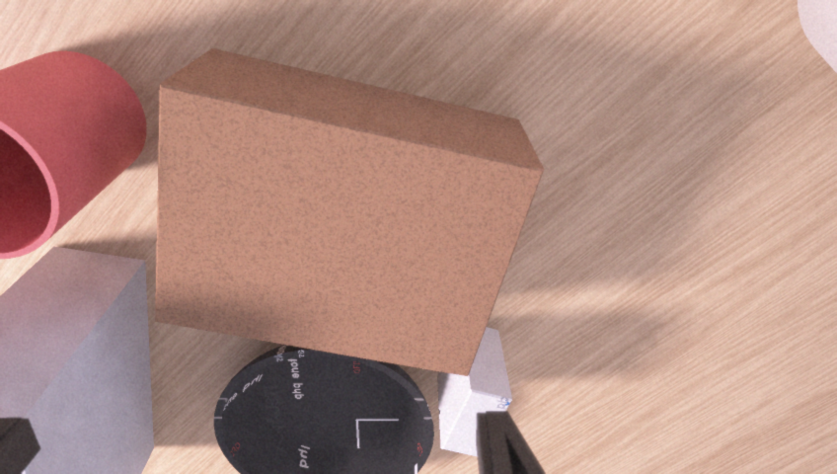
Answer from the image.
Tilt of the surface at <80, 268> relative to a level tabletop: 90 degrees
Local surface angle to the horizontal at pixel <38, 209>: 90 degrees
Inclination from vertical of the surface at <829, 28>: 12 degrees
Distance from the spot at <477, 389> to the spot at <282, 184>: 0.13 m
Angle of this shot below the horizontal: 61 degrees
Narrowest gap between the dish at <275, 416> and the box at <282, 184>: 0.02 m
